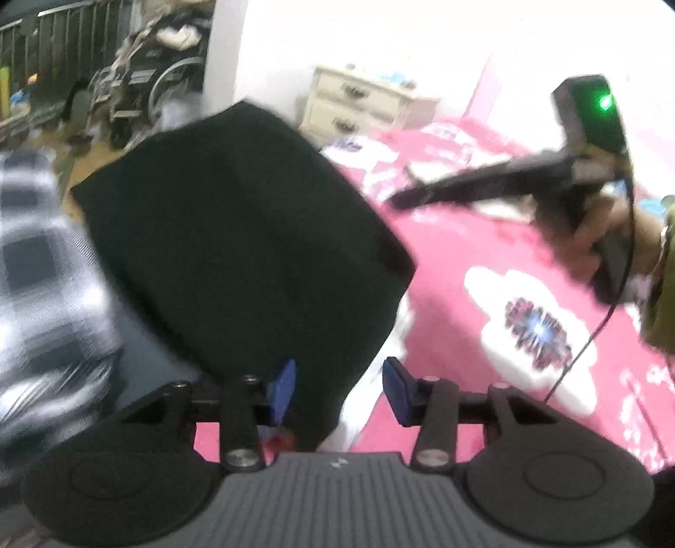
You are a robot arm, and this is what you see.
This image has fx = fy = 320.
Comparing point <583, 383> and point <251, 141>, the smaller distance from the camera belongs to point <251, 141>.
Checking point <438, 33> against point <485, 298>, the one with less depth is point <485, 298>.
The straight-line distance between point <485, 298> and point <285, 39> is 153.1 cm.
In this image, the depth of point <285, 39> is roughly 125.4 cm.
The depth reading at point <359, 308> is 23.7 cm.
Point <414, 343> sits 30.6 cm from the camera.
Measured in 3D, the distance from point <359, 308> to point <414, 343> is 10.1 cm.
